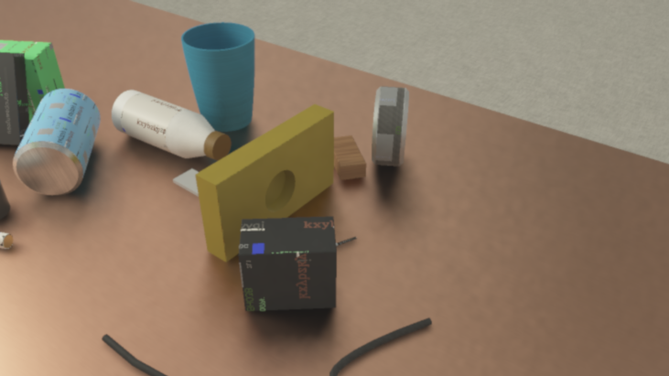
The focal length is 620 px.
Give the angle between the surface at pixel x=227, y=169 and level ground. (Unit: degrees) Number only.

0

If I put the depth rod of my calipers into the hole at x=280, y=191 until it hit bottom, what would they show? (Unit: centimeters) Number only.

1.3

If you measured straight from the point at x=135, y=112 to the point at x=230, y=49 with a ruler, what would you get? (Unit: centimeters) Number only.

12.8

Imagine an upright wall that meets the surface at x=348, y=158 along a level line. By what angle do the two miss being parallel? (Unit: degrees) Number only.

90

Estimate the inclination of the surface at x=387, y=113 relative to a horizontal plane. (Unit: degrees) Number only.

43

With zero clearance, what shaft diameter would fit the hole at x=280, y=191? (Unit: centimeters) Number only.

4.3

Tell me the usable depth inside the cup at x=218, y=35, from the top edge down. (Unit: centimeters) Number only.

10.5

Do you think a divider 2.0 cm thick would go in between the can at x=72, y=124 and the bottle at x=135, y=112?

no

